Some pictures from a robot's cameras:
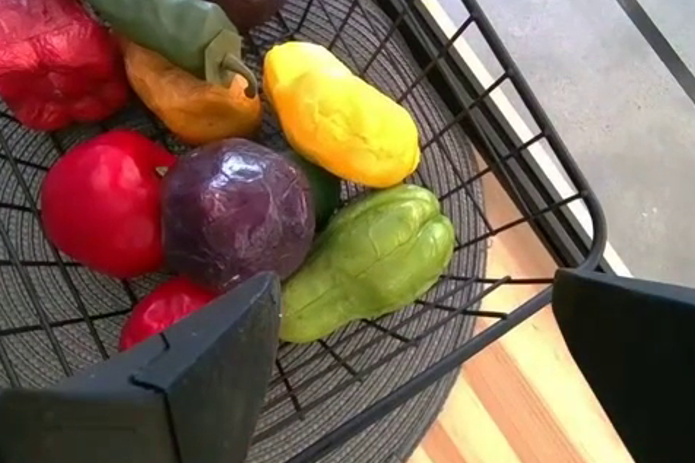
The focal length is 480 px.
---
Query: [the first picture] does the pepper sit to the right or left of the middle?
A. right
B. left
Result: B.
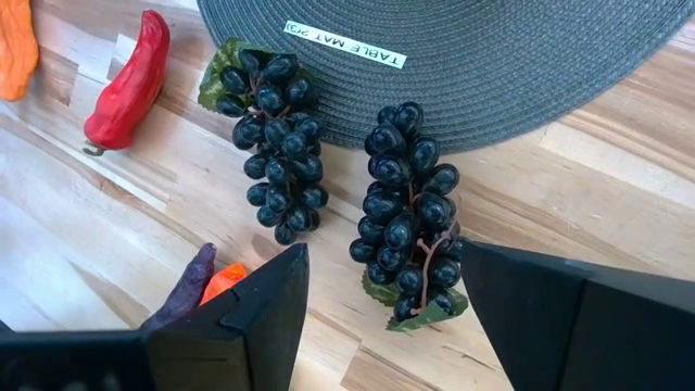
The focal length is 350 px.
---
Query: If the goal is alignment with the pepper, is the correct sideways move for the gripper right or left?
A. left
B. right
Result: A.
